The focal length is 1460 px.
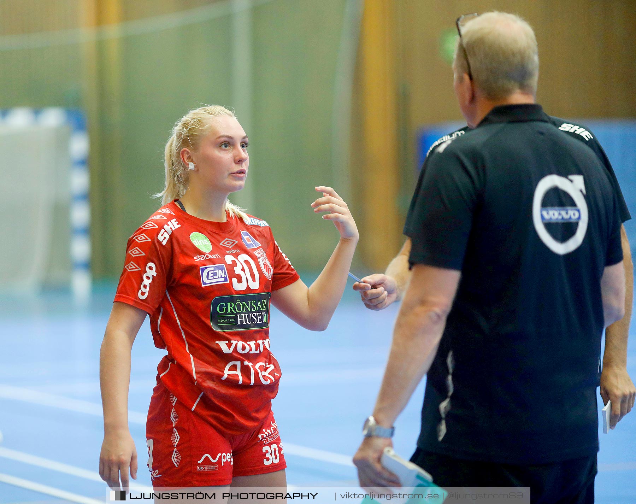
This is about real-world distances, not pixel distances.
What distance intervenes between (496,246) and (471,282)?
5.1 inches

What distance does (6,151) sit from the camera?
82.9 feet

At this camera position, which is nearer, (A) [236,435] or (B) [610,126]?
(A) [236,435]

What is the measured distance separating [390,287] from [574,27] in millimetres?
25310

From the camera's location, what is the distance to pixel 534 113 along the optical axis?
11.9ft

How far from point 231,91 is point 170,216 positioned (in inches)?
865

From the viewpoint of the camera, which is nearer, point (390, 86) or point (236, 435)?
point (236, 435)

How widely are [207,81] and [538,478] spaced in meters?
23.5

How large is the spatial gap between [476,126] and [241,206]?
21885 mm

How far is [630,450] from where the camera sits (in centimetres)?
877

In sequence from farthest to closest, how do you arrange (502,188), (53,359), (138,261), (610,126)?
1. (610,126)
2. (53,359)
3. (138,261)
4. (502,188)

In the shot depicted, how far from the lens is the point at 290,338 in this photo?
16.9 m

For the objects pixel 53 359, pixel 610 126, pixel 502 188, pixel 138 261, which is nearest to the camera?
pixel 502 188

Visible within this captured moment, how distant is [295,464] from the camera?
329 inches

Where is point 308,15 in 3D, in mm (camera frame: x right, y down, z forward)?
(-173, -4359, 26812)

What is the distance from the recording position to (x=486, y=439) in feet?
11.5

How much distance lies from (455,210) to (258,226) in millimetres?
2000

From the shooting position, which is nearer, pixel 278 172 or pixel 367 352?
pixel 367 352

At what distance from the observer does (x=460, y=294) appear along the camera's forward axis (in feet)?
11.8

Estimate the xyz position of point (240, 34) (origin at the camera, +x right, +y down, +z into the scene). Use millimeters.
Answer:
(-1417, -3997, 26703)

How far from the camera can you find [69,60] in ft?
85.4

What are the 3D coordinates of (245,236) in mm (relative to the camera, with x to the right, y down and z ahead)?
(-254, -52, 5074)

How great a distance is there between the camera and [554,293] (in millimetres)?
3516
